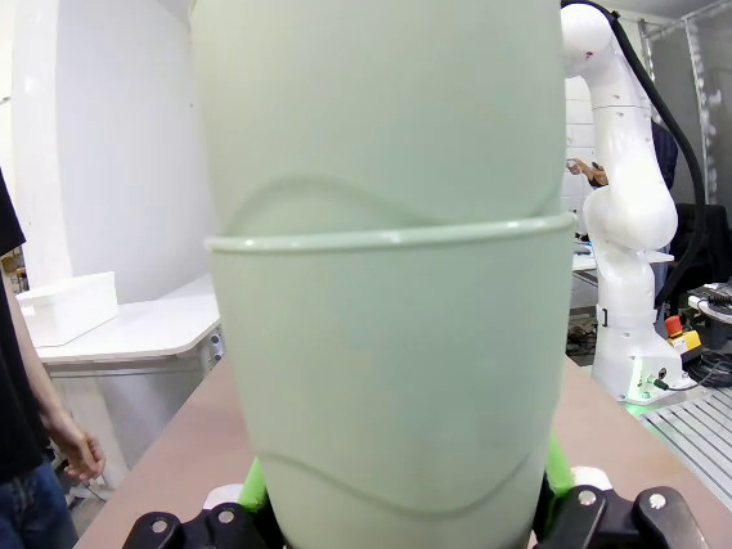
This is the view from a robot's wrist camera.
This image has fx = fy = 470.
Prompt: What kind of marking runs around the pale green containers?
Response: A wavy, curving line runs around their smooth sides.

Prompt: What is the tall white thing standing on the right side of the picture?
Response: A robot arm

Prompt: What distance is the surface at (443, 310) from the camera at? Give it in inches. A rough figure will do.
Response: 3

Prompt: Is the camera more than 220 inches away from the surface at (143, 41)?
Response: no

Prompt: I want to know how far the cups located at (385, 367) is from the camera. Give it in inches. A rough figure will do.
Response: 3

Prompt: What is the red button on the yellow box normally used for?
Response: It is normally used as an emergency stop to shut a machine down quickly.

Prompt: Where along the depth axis is the surface at (521, 363), counting from the camera? Give it in inches. A rough figure will do.
Response: 3

